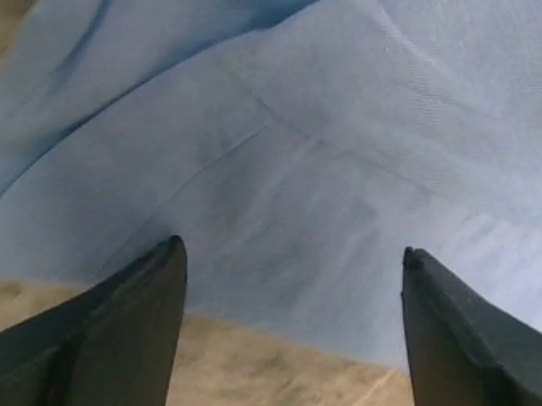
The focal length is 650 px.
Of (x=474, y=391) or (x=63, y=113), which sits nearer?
(x=474, y=391)

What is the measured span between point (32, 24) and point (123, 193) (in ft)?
0.126

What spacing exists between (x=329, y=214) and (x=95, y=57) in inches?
2.68

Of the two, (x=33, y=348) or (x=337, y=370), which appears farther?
(x=337, y=370)

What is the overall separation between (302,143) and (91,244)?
5.2 cm

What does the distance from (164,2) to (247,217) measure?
53 mm

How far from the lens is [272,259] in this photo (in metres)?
0.163

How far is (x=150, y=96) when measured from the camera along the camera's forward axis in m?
0.130

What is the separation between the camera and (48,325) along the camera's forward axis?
9.7 centimetres

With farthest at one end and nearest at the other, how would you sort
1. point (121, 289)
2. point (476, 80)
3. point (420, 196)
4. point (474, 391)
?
point (420, 196)
point (476, 80)
point (121, 289)
point (474, 391)

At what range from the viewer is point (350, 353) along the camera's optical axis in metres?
0.199

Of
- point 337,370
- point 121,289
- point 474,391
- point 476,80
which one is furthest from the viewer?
point 337,370

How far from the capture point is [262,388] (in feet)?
0.641

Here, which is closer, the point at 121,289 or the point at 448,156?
the point at 121,289

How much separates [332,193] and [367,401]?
0.295 feet

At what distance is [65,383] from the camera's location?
8.5 cm

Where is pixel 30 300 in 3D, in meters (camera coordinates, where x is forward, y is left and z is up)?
(0.155, 0.055, -0.023)

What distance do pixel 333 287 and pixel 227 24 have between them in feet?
0.263

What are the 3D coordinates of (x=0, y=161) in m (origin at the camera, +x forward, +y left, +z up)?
(0.132, 0.053, 0.008)

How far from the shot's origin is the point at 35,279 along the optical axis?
5.91 inches

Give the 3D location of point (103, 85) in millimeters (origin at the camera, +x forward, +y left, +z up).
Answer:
(126, 32, 23)

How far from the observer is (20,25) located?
123mm

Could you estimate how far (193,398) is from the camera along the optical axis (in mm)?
188
